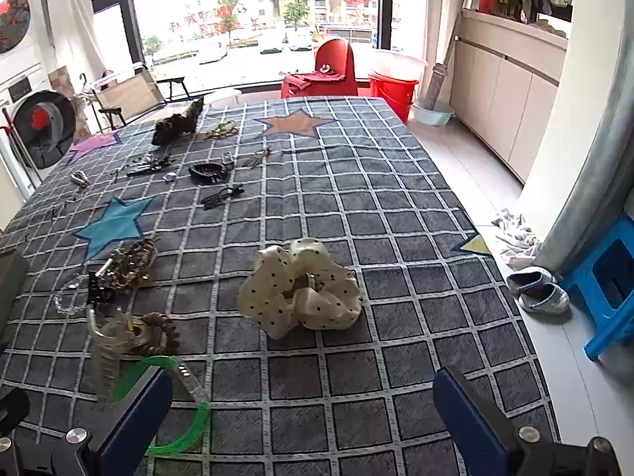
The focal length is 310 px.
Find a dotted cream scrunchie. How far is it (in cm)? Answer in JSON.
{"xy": [294, 286], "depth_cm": 22.9}
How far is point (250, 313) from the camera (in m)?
0.220
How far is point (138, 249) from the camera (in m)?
0.290
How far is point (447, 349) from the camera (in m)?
0.218
